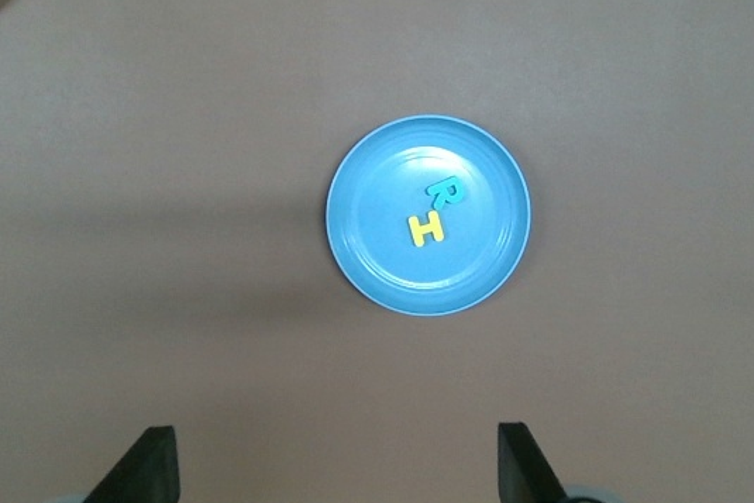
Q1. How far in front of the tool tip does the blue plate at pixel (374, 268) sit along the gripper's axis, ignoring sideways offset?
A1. 38.9 cm.

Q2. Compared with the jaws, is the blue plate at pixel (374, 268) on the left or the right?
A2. Right.

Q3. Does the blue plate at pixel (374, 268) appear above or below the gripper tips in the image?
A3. Above.

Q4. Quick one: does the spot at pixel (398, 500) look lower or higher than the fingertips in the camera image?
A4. Lower.

